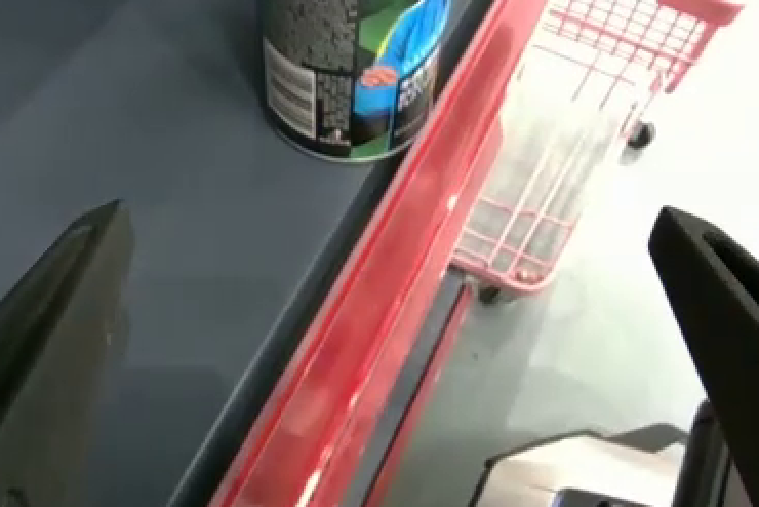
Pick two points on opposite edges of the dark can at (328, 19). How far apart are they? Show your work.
Physical span ≈ 6.1 cm
Endpoints: (261, 19), (446, 19)
Apparent span = 446 - 261 = 185 px
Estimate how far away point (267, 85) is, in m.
0.25
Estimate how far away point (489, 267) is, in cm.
115.4
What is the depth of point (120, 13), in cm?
29.4
